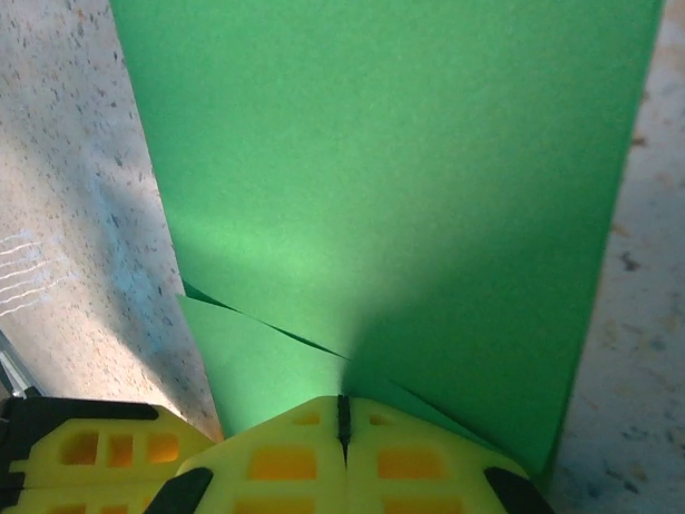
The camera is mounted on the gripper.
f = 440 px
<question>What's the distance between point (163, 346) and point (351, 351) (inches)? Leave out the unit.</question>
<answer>4.0</answer>
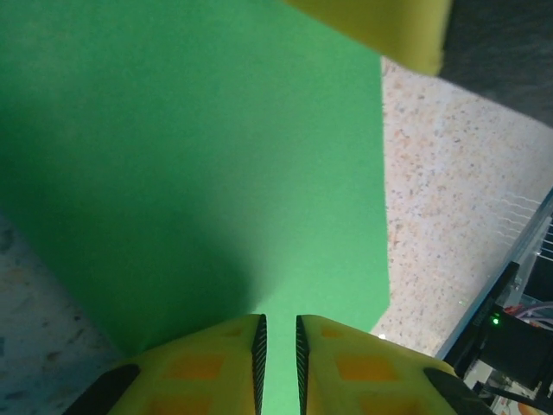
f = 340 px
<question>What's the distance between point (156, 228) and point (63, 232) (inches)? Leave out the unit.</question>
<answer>0.6</answer>
